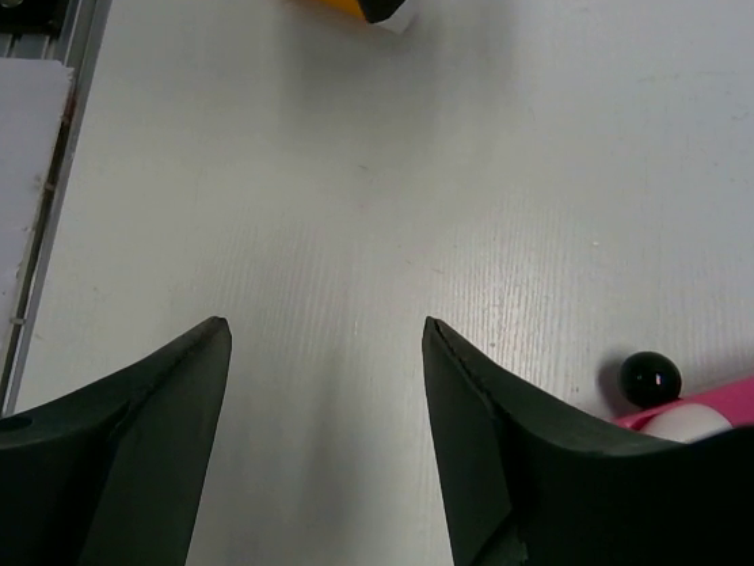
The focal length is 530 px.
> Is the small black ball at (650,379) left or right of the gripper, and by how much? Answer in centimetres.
Right: 16.5 cm.
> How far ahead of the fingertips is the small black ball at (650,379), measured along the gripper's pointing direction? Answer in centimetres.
5.1 cm.
